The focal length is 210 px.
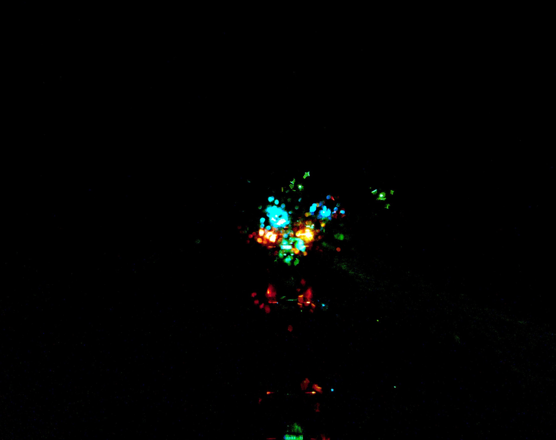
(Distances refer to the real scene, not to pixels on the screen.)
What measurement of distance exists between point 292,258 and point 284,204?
137 ft

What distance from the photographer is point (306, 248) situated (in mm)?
7358

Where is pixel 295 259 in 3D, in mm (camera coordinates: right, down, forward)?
(519, 1537, 7893)

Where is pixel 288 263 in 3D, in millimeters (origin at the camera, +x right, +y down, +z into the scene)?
(217, 1534, 7251)

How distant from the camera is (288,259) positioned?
7272mm

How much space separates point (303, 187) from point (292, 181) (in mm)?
3303

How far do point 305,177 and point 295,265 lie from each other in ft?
147

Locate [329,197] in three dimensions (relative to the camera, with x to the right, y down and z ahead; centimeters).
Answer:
(578, -259, 2525)

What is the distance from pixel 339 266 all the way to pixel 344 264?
0.21 meters

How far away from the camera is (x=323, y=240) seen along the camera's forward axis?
48.7ft

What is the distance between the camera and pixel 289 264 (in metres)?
7.24

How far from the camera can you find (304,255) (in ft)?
24.0

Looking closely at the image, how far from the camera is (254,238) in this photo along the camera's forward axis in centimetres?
1946

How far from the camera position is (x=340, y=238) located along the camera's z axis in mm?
13470

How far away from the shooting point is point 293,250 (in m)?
7.31

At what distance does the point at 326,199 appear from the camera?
25.3 meters
